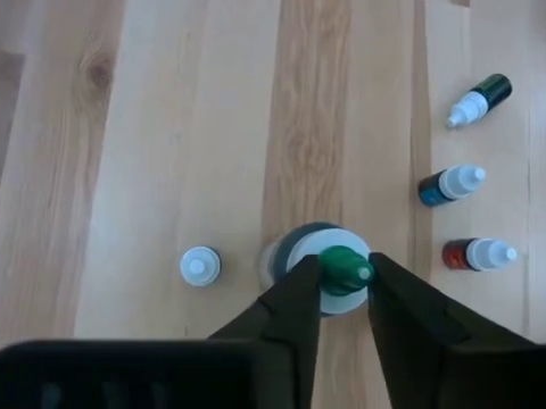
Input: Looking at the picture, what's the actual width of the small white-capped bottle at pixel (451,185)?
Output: 1.7 centimetres
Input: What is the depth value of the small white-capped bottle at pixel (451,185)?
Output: 20.1 centimetres
